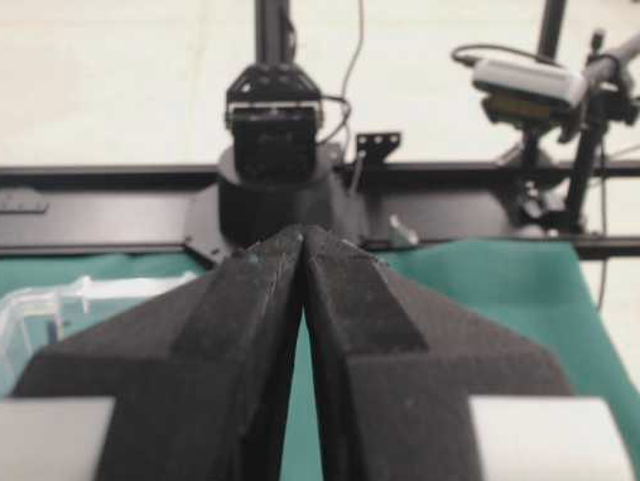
1. How far are the spot at 405,105 and the spot located at 17,325 from each other?
1.95 meters
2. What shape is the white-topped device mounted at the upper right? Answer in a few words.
a rectangular box
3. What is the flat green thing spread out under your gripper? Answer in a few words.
a green cloth
4. In this picture, how far from the camera is the spot located at 17,325?
0.54 meters
5. Range to the spot at 328,72?
2.57 meters
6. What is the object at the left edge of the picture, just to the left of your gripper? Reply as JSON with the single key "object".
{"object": "clear plastic container"}
